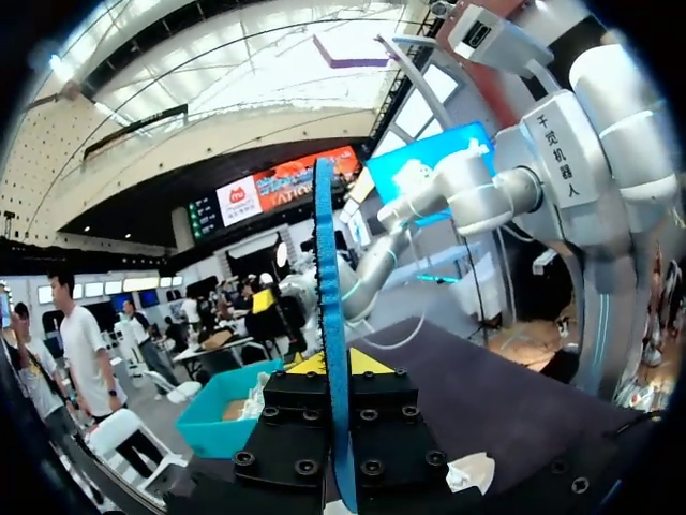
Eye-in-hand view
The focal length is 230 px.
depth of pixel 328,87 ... 4.03 meters
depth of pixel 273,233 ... 6.84 meters
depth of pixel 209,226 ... 6.15 meters
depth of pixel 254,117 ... 4.46 meters
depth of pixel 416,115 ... 2.95 meters
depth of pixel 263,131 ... 4.70 meters
